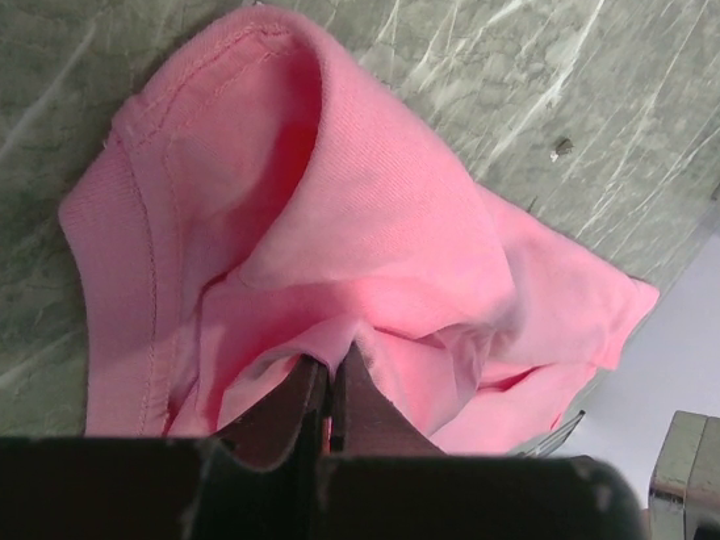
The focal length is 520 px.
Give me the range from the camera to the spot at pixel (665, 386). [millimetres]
Looks like 786 millimetres.

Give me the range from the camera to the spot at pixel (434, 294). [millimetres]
Looks like 188 millimetres.

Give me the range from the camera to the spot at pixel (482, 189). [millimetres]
Looks like 214 millimetres.

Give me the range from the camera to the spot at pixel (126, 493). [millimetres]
Looks like 31 millimetres.

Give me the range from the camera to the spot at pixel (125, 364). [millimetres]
Looks like 138 millimetres.

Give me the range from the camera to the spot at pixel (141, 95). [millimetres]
Looks like 104 millimetres.

